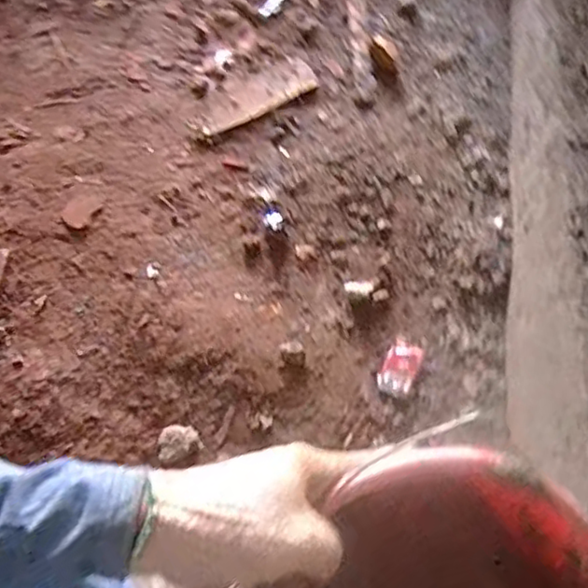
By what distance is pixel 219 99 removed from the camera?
65.15 inches

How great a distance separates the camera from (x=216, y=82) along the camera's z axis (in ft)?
5.483

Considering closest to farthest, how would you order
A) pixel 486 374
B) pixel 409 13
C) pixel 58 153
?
1. pixel 486 374
2. pixel 58 153
3. pixel 409 13

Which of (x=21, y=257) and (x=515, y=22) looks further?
(x=515, y=22)

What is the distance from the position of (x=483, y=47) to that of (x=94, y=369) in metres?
1.262

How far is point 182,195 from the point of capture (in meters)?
1.554

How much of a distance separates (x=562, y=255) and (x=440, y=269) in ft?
1.078

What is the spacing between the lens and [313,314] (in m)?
1.452

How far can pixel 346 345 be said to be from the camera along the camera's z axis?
1.438 meters

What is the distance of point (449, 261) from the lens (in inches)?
58.06

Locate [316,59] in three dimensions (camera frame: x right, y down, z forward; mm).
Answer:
(61, -624, 1692)

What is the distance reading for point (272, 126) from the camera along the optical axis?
1.626 m

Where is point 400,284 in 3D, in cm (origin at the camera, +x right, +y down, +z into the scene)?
(24.1, -2.3, 147.5)

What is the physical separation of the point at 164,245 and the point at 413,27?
35.86 inches

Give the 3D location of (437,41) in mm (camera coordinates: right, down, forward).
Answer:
(387, -681, 1710)

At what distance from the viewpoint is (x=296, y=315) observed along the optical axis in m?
1.446

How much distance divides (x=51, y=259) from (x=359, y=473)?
1.211 metres

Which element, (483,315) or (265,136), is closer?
(483,315)

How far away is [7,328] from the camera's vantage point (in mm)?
1413

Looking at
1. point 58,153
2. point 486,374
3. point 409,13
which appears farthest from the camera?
point 409,13

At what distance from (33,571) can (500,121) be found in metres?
1.509

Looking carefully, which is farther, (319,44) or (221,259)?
(319,44)

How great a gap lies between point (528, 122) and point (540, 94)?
0.070 m
